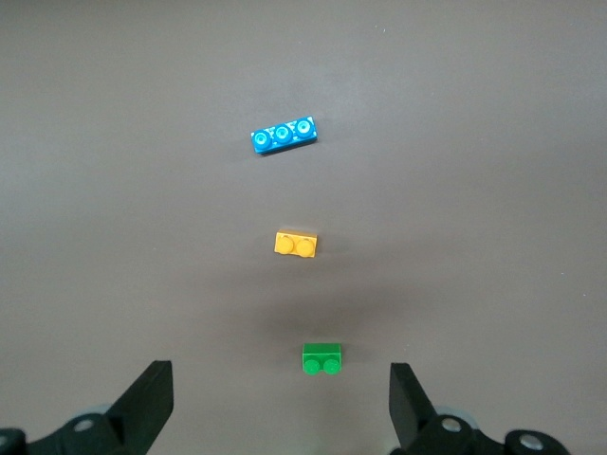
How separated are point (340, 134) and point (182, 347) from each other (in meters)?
0.450

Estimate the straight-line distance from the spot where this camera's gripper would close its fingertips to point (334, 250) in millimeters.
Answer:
444

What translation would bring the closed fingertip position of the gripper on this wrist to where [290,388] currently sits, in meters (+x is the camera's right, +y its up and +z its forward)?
(-0.017, -0.214, 0.482)

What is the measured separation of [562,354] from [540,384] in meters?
0.066

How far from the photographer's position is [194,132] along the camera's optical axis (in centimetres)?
57.8

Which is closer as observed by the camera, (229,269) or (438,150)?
(438,150)

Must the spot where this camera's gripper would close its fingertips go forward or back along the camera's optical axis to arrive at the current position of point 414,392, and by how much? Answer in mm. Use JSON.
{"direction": "back", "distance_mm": 39}

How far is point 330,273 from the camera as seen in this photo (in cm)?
61.0

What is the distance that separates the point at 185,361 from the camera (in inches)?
25.34

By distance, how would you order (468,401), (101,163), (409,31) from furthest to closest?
(468,401) → (101,163) → (409,31)

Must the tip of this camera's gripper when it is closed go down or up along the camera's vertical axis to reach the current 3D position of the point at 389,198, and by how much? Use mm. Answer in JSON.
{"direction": "up", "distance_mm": 115}

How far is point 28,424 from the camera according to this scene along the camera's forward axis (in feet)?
2.209

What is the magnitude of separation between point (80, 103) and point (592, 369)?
955mm

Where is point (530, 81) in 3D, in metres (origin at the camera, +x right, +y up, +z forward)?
(0.339, 0.228, 0.551)

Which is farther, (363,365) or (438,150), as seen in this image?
(363,365)

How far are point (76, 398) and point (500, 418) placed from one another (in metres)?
0.763

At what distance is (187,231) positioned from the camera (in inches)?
23.81

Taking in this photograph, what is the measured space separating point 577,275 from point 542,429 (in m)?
0.285

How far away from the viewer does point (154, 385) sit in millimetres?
131

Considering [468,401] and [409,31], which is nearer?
[409,31]

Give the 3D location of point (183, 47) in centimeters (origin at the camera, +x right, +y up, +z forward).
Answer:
(-18.8, 28.1, 55.7)

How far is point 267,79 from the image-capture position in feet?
1.842

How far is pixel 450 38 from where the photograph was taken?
545 mm

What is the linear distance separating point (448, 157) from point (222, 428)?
2.006ft

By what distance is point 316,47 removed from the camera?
0.552m

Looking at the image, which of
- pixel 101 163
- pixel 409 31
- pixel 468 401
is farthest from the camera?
pixel 468 401

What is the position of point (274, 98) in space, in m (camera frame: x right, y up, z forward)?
(-0.049, 0.206, 0.566)
